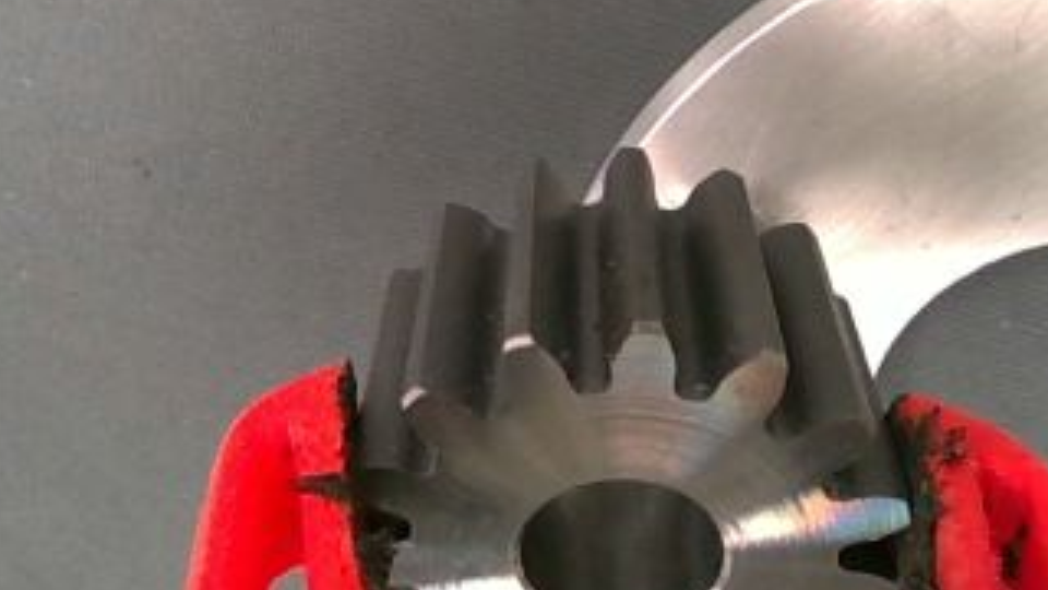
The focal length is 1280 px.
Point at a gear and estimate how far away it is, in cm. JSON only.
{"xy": [627, 450], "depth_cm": 8.6}
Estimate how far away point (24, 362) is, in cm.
18.5
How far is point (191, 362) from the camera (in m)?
0.184
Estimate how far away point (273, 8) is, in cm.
16.2
